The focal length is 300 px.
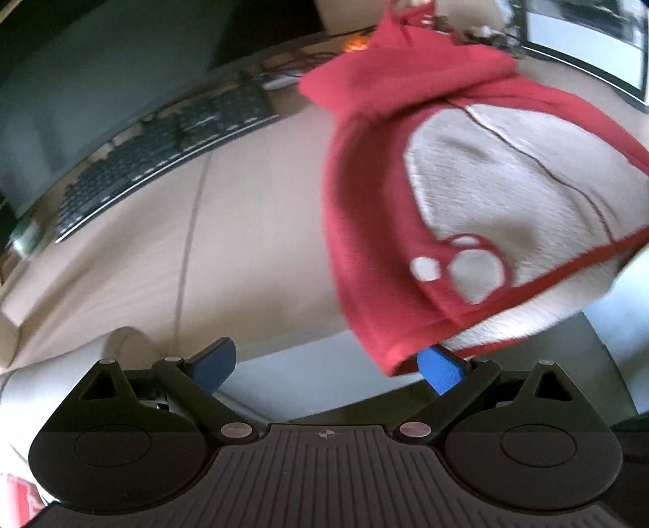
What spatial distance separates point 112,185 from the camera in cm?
35.9

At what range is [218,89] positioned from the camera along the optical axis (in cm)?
45.4

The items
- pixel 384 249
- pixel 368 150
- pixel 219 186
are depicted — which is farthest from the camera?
pixel 219 186

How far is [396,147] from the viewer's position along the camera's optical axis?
0.236 m

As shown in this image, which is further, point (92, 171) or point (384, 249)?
point (92, 171)

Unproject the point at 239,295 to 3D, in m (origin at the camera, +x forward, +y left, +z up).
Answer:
(0.201, 0.058, -0.020)

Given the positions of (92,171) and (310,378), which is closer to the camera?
(310,378)

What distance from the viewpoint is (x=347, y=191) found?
0.194 m

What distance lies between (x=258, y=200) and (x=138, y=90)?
320mm

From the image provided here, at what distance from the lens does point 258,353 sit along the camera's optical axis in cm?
17.5

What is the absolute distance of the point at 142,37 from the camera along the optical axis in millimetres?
294

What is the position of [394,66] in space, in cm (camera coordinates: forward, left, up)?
(30.5, -8.5, 24.3)

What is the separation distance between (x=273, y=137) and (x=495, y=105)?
0.272m

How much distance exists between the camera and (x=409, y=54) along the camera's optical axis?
0.314 metres

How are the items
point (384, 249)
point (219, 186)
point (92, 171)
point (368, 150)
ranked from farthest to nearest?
point (92, 171), point (219, 186), point (368, 150), point (384, 249)

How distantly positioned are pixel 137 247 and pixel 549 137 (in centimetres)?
42.8

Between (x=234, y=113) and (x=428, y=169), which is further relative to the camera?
(x=234, y=113)

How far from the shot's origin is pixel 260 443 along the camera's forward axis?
0.182ft

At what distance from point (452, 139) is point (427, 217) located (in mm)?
107

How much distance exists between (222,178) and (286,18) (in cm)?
28.8

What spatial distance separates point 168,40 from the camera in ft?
1.031

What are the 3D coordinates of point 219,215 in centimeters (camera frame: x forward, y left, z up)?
(27.1, 9.8, 4.7)

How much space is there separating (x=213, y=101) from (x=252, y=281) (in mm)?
353
